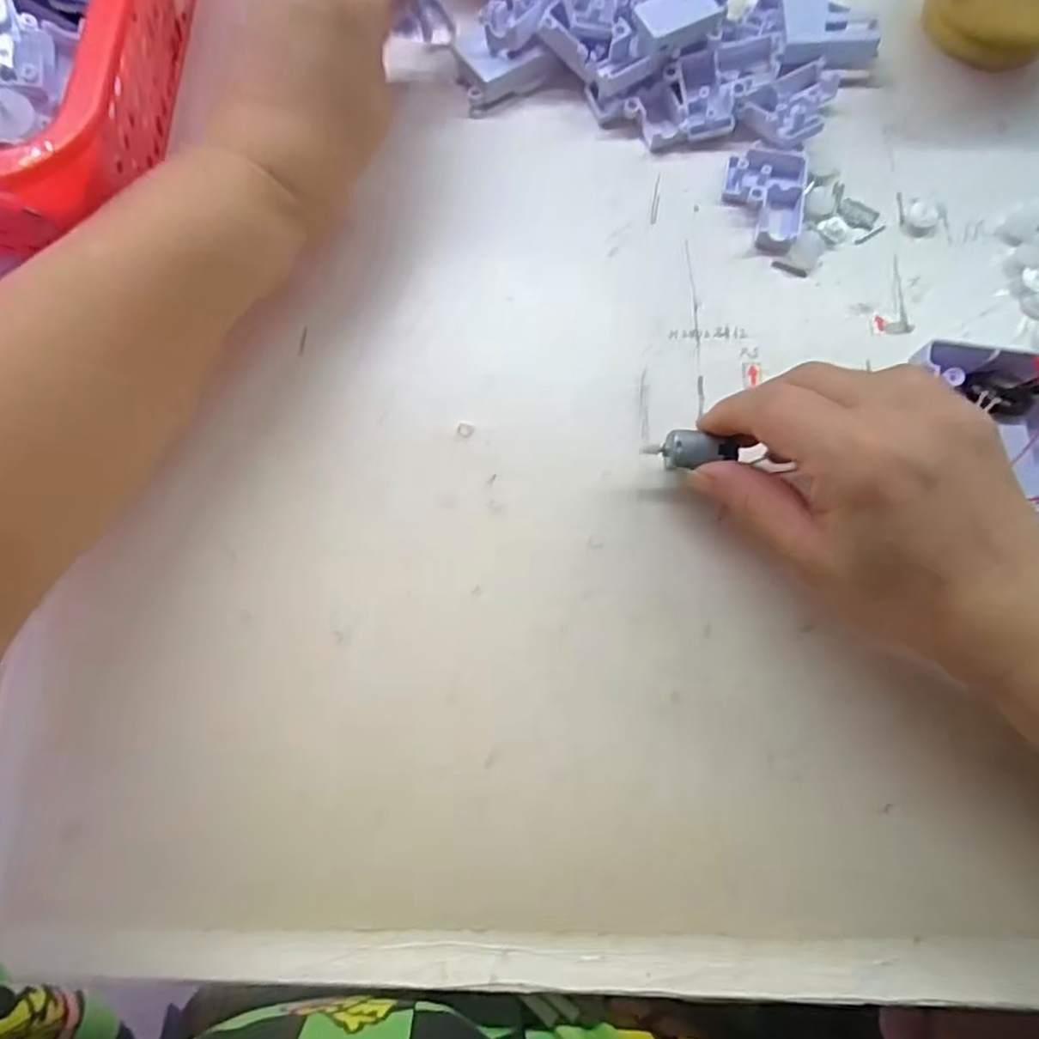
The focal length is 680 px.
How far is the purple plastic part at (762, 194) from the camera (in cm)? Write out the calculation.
Opposite edges: (765, 146), (765, 251)
True span ≈ 4.9 cm
Span in the image = 251 - 146 = 105 px
Depth = focal length * true span / span in the image = 680 * 4.9 / 105 = 31.7 cm
